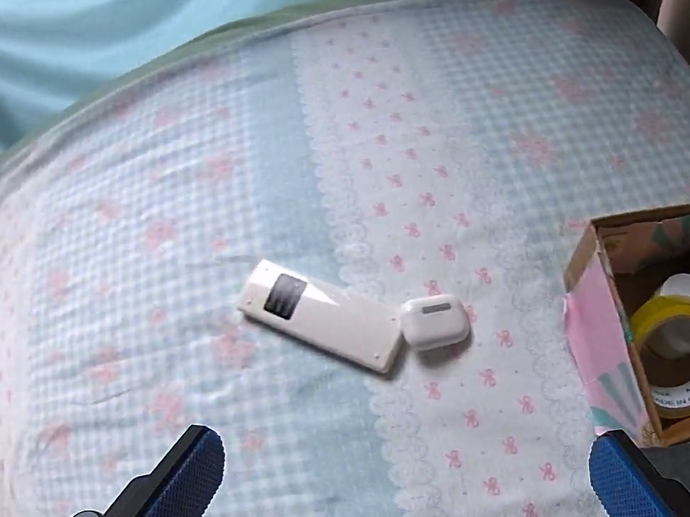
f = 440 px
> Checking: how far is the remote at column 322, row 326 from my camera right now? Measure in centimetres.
37.6 cm
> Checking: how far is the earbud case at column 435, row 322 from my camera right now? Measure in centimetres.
36.4 cm
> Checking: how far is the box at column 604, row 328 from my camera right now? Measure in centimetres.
30.1 cm
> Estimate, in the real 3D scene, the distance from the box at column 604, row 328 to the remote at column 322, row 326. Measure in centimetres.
23.3 cm
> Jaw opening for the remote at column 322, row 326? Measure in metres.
0.055 m
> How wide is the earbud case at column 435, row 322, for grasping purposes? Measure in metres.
0.058 m
